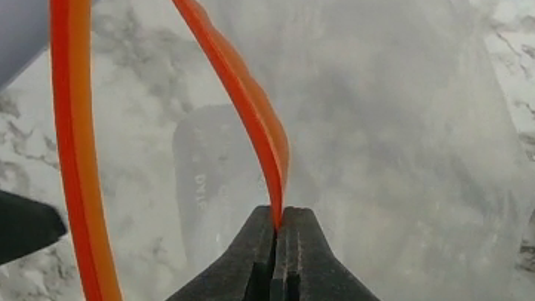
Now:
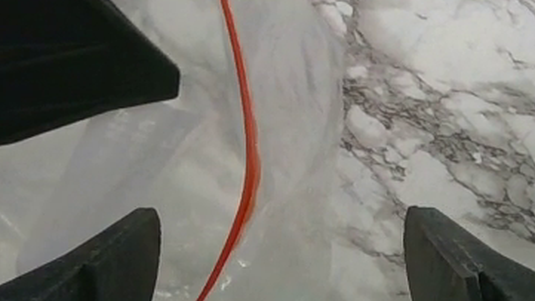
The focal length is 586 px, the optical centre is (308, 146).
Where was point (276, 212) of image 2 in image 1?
hidden
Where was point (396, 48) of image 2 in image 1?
[420, 110]
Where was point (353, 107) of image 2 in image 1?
[386, 169]
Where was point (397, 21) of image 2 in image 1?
[419, 85]
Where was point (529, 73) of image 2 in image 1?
out of view
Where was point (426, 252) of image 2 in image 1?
on the gripper
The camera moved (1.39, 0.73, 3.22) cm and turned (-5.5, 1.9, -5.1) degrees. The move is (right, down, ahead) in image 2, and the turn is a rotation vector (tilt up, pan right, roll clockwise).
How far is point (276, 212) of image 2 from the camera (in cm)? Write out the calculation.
Same point in image 1: hidden, so can't triangulate
Depth ~ 41.4 cm
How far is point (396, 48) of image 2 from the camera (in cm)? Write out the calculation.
Same point in image 1: (420, 110)
Lens distortion: small
Without the rotation = (420, 110) rotated by (5.5, -1.9, 5.1) degrees = (406, 63)
Shift in y = 63 - 48 = 15 px
Pixels from centre = 63 - 146 = -83 px
Depth = (focal length * move down - pixels from centre * move ahead) / shift = (586 * 0.73 - (-83) * 3.22) / 15 = (427.78 - (-267.26)) / 15 = 695.04 / 15 = 46.3 cm
